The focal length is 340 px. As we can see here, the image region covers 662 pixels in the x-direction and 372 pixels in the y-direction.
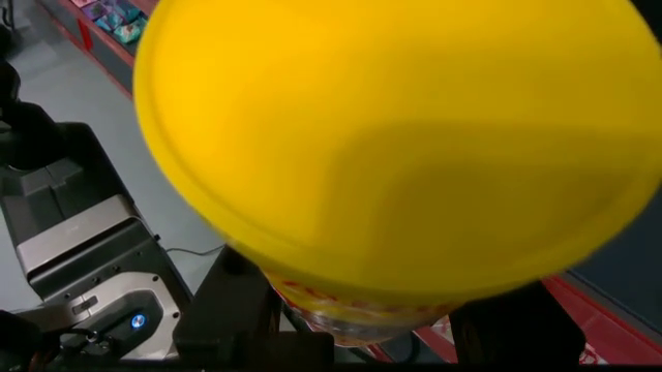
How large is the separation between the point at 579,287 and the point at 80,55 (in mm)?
2379

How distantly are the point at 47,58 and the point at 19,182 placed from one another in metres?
1.925

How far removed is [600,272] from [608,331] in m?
0.044

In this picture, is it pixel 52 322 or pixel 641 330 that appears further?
pixel 52 322

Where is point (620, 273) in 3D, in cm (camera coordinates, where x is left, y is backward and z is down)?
(-23.5, -27.7, 7.0)

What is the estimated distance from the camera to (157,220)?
138.4 cm

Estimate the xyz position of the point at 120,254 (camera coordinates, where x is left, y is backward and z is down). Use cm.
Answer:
(28.2, -45.8, 9.1)

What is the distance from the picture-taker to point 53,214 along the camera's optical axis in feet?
1.521

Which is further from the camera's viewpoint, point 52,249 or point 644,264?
point 52,249

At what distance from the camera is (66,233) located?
17.75 inches

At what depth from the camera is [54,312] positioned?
0.403 m

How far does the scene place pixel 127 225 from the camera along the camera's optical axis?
18.51 inches

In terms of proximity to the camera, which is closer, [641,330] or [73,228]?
[641,330]

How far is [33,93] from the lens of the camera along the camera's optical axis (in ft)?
5.740

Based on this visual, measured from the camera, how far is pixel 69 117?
1662 mm

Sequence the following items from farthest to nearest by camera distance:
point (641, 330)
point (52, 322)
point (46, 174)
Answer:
point (46, 174)
point (52, 322)
point (641, 330)

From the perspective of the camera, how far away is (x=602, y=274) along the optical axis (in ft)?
0.910

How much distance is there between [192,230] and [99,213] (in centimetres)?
92.1

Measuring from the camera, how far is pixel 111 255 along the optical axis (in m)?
0.453

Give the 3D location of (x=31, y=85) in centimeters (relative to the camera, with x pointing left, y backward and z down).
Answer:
(155.9, -177.9, -53.5)

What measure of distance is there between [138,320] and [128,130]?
1.445 m

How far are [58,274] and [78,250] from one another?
0.034 meters

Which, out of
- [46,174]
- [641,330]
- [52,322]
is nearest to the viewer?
[641,330]
